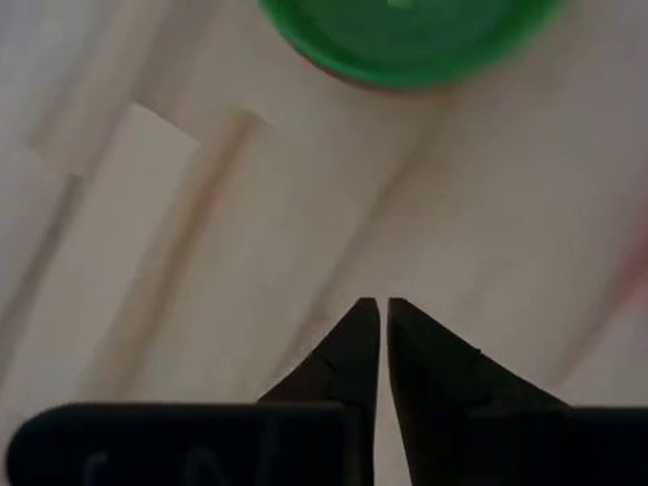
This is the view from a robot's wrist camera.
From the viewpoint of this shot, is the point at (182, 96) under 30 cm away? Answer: yes
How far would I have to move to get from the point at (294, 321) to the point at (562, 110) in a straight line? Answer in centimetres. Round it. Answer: 17 cm
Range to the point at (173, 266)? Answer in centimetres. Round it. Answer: 24 cm
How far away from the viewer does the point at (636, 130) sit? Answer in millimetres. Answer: 203 mm
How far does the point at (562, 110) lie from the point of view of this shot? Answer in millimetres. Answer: 206 mm
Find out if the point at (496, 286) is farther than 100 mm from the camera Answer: yes
